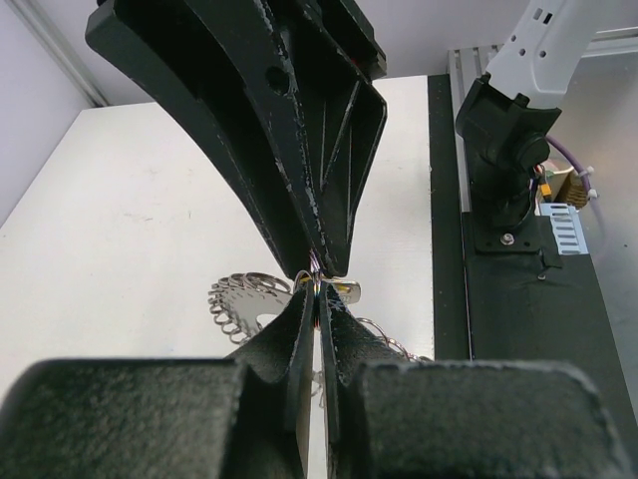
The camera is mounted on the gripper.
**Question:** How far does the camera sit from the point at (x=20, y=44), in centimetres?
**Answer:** 68.8 cm.

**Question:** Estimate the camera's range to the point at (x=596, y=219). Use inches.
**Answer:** 17.6 in.

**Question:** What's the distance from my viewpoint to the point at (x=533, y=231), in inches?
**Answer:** 17.6 in.

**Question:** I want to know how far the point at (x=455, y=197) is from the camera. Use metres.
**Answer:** 0.510 m.

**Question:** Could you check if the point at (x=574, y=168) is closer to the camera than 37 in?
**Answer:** Yes.

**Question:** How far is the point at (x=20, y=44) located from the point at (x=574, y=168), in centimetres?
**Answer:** 91.3 cm.

